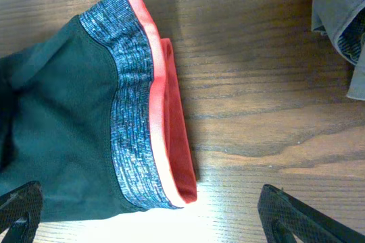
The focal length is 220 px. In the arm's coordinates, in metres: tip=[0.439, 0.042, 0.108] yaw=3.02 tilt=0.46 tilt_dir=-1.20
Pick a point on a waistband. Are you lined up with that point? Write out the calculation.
Waistband: at (132, 115)
Going straight down, the gripper lands at: (170, 167)
Error right in the picture ~ -0.032 m
Error up in the picture ~ 0.035 m
Picture right, in the arm's axes = (cos(yaw), sin(yaw)) = (cos(3.02), sin(3.02)) = (-0.993, 0.121)
Picture up, in the arm's axes = (-sin(yaw), cos(yaw)) = (-0.121, -0.993)
Move = error right * picture right + error up * picture up = -0.032 * (-0.993, 0.121) + 0.035 * (-0.121, -0.993) = (0.028, -0.039) m
New position = tip + move = (0.439, 0.042) + (0.028, -0.039) = (0.467, 0.003) m
Length of the move = sqrt(0.028**2 + (-0.039)**2) = 0.048 m
Lined up (within 0.02 m)? 0.048 >= 0.02, so no
